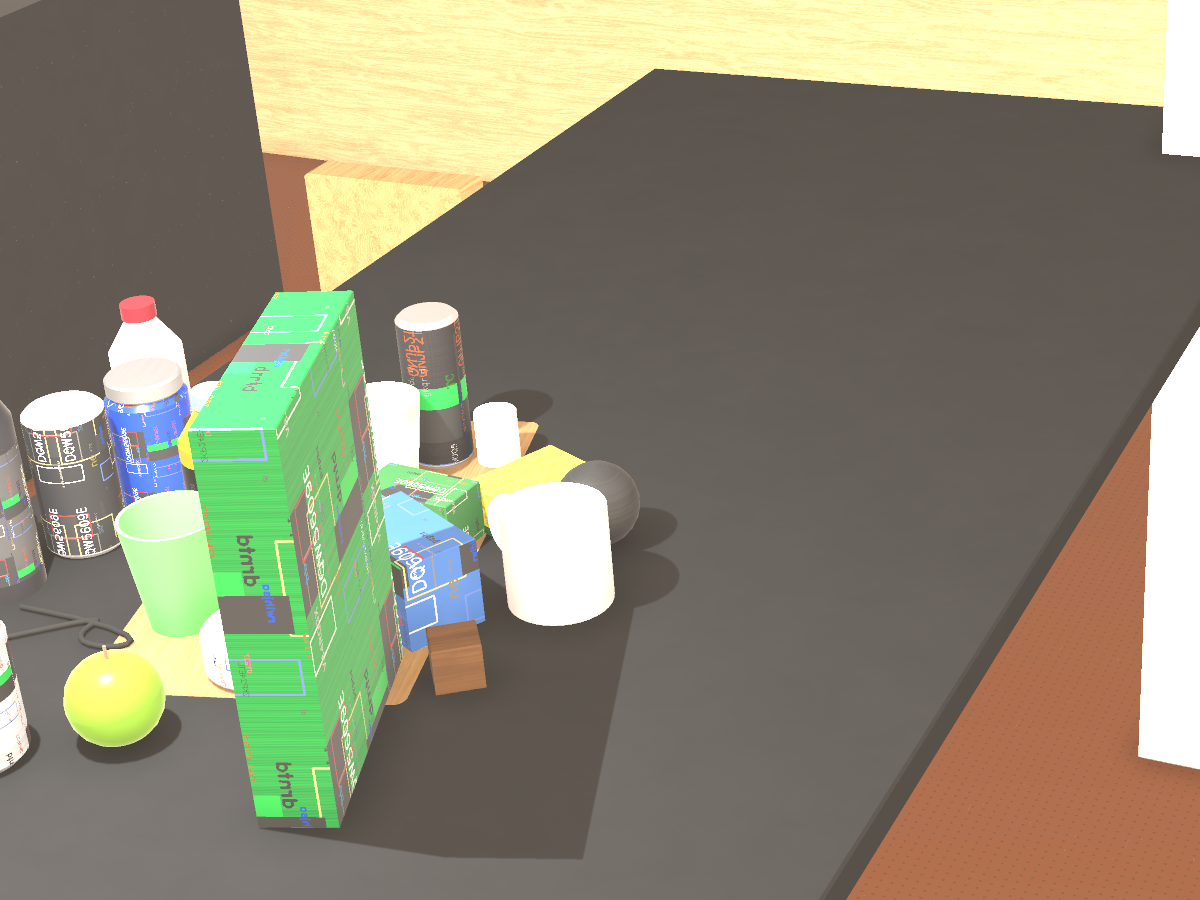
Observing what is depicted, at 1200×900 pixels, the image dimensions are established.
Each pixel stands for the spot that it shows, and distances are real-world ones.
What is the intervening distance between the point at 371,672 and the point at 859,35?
2.987 metres

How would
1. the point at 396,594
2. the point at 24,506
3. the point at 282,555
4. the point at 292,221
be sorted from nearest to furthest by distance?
the point at 282,555
the point at 396,594
the point at 24,506
the point at 292,221

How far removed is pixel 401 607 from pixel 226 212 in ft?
8.606

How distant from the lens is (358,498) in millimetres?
1477

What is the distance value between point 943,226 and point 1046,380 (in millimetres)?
383

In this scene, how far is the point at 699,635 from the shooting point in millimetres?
1594

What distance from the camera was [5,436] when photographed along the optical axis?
65.75 inches

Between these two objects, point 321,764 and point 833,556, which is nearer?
point 321,764

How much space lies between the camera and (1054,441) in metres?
1.822

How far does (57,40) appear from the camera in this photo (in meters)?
3.618

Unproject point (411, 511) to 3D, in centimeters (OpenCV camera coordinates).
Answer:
(-14.1, 4.6, 164.8)

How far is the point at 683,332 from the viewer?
6.820 feet

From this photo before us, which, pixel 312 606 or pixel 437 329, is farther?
pixel 437 329

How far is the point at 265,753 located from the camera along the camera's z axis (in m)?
1.397

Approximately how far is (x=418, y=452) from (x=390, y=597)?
279mm

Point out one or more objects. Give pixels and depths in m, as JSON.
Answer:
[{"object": "cup", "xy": [169, 560], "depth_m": 1.608}, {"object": "jar", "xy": [147, 425], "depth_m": 1.772}]

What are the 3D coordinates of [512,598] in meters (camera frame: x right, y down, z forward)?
(-0.065, 0.110, 1.634)

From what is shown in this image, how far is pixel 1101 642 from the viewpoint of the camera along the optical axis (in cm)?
301.4
